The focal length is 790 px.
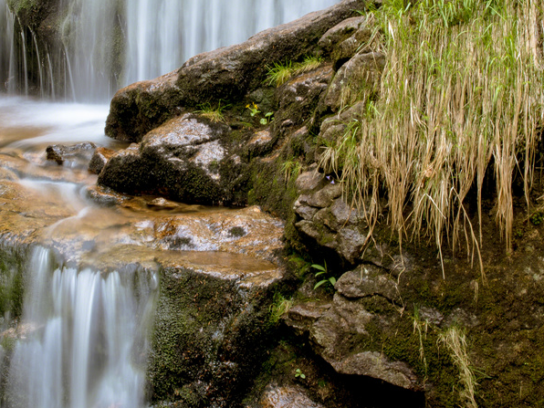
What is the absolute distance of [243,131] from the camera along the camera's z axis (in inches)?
190

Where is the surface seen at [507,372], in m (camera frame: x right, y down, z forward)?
(0.86, 0.61, 3.11)

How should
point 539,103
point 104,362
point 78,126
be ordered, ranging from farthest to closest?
point 78,126
point 104,362
point 539,103

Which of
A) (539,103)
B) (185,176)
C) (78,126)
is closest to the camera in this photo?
(539,103)

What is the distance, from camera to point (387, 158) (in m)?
3.38

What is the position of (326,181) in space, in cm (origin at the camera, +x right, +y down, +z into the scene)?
(24, -11, 374)

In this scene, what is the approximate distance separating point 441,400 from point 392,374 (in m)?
0.20

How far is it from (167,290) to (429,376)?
3.98 ft

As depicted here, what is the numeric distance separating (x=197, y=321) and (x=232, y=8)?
159 inches

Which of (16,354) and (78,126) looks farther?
(78,126)

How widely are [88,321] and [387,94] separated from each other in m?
1.79

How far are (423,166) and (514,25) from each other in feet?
2.35

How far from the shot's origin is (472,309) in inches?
126

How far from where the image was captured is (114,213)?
4.55 meters

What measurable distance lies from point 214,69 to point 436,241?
234 centimetres

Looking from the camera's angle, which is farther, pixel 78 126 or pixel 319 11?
pixel 78 126

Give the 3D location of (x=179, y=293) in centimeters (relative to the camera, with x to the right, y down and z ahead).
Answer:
(-43, 40, 366)

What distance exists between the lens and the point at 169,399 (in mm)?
3665

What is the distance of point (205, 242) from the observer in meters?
4.04

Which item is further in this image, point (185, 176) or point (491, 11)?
point (185, 176)

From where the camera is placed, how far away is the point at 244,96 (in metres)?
5.10

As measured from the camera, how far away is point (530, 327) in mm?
3122

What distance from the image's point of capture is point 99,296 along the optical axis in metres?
3.84
